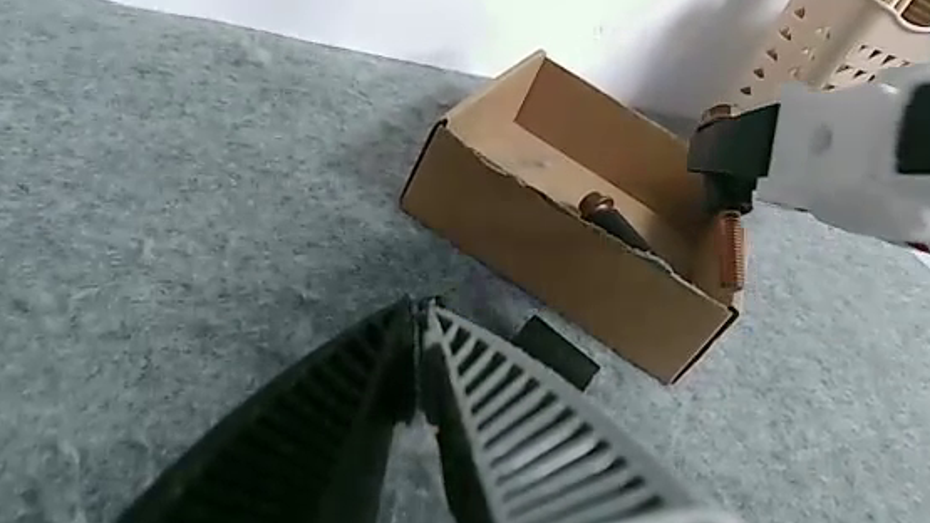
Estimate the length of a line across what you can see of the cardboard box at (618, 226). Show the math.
True span ≈ 14.8 cm
Endpoints: (447, 113), (737, 304)
Span in the image = sqrt((737 - 447)^2 + (304 - 113)^2) = 347 px
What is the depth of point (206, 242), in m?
0.28
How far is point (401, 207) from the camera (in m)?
0.35
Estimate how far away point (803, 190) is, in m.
0.23
